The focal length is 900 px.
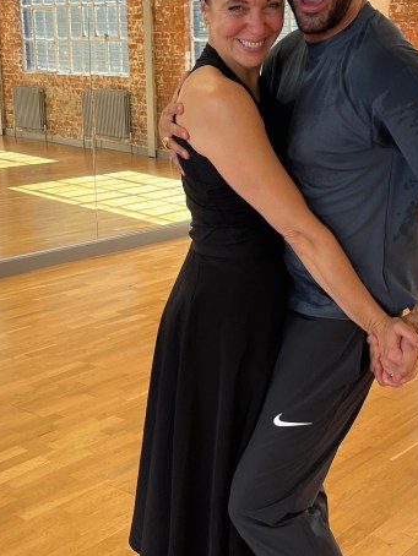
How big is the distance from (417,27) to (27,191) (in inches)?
203

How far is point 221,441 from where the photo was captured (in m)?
1.98

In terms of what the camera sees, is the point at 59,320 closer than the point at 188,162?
No

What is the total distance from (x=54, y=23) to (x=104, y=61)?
0.52m

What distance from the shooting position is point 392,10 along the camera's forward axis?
387 inches

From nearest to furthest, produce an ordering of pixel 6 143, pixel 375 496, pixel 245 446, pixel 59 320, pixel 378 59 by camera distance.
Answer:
pixel 378 59
pixel 245 446
pixel 375 496
pixel 59 320
pixel 6 143

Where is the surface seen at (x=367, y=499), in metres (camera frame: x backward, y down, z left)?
(-3.14, 0.78, -0.55)

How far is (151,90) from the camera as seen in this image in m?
7.15

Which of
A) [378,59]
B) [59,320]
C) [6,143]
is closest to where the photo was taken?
[378,59]

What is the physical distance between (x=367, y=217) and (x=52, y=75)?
5.30 metres

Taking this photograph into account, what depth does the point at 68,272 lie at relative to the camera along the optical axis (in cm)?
648

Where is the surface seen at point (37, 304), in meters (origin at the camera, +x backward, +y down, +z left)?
(-5.63, 0.16, 1.04)

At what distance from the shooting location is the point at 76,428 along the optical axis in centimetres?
376

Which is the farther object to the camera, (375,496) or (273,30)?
(375,496)

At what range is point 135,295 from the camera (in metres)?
5.79

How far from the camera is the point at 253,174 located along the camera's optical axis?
1715 millimetres

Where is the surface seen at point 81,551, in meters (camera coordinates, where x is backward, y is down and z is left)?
(-2.85, 0.85, 0.39)

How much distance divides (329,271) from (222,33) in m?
0.53

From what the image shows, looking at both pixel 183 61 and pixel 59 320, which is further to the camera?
pixel 183 61

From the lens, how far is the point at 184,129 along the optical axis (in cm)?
183

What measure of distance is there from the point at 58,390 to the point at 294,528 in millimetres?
2469

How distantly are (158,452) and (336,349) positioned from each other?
526 mm

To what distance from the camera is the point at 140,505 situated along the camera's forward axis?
225 centimetres
